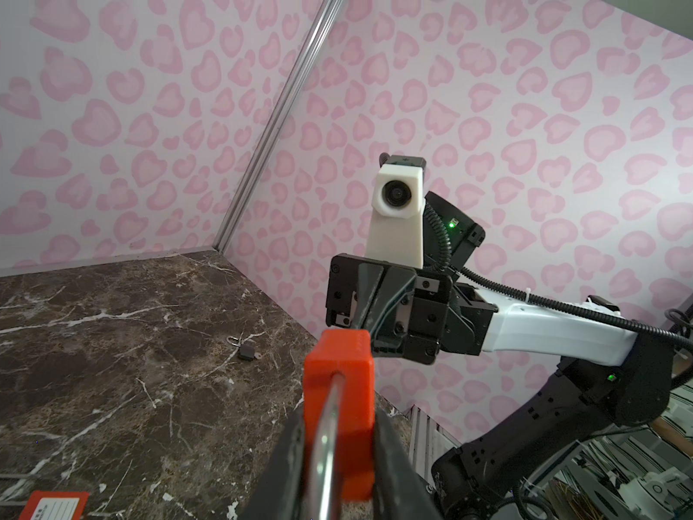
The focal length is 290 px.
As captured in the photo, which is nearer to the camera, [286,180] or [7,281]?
[7,281]

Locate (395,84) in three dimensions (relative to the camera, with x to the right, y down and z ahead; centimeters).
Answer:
(12.1, -41.1, 73.4)

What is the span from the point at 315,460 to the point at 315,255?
78.8 centimetres

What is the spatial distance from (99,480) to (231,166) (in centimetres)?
65.7

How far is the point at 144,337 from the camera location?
1.587 ft

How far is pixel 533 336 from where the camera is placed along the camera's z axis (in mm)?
333

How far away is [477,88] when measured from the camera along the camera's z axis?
0.689 metres

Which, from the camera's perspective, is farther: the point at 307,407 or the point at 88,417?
the point at 88,417

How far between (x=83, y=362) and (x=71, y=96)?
14.36 inches

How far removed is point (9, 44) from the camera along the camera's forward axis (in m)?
0.339

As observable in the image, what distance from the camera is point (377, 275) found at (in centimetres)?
22.0

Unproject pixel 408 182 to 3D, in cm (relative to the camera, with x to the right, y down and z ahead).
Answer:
(4.3, -5.1, 20.6)

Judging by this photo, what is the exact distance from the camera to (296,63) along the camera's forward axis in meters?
0.763

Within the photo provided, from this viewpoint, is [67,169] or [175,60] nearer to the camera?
[67,169]

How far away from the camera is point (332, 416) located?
0.077m

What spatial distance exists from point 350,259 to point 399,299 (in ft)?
0.182

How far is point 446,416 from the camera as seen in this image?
78.9 cm
